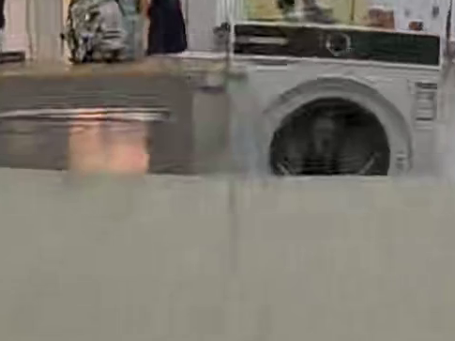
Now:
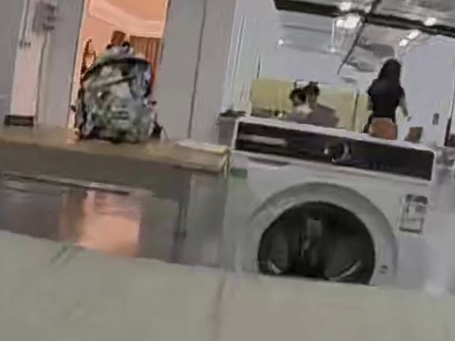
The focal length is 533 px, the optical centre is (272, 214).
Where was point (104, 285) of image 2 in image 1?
[112, 214]
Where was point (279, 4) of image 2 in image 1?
out of view
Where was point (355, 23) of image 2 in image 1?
out of view
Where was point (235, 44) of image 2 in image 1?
out of view
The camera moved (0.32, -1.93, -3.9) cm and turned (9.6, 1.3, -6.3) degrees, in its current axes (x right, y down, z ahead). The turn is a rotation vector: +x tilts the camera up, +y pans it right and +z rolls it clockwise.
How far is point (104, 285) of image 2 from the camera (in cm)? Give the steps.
Match in image 1: (112, 214)
Lens distortion: too large to triangulate
Depth by eye ≈ 83.0 cm
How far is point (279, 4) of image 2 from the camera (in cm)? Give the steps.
Match in image 1: out of view, so can't triangulate
Depth by eye ≈ 798.5 cm
